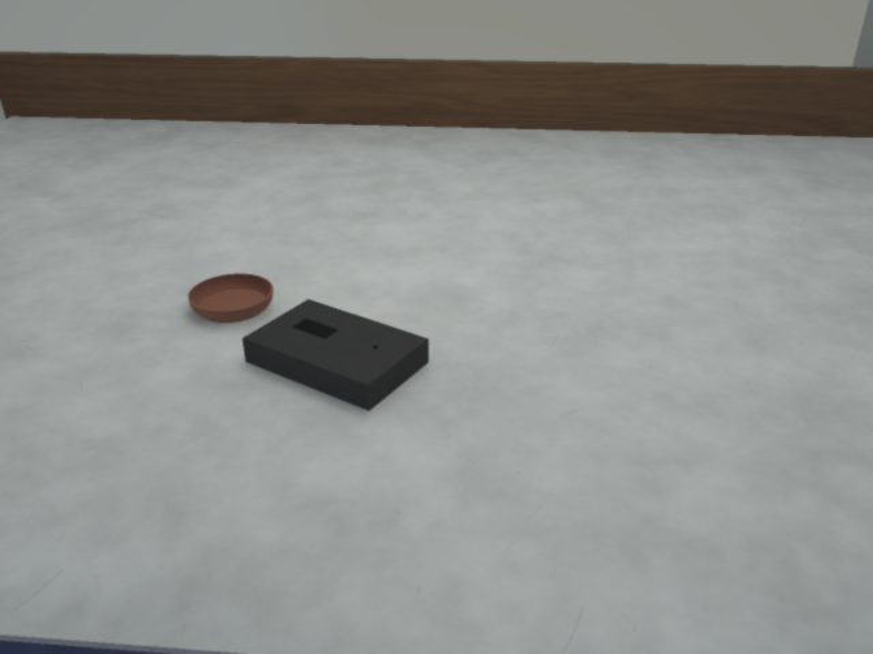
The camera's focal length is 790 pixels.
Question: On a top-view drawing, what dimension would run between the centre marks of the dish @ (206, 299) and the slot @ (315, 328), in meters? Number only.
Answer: 0.121

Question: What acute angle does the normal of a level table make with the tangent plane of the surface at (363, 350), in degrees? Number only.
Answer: 90

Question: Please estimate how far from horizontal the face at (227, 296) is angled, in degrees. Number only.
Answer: 2

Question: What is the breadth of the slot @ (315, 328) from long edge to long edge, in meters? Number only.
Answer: 0.018

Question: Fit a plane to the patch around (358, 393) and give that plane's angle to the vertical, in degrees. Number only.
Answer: 0

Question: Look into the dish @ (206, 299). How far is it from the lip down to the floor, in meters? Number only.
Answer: 0.014

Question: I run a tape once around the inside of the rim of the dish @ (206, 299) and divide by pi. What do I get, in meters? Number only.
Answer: 0.073

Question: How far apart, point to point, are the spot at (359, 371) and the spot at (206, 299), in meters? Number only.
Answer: 0.224

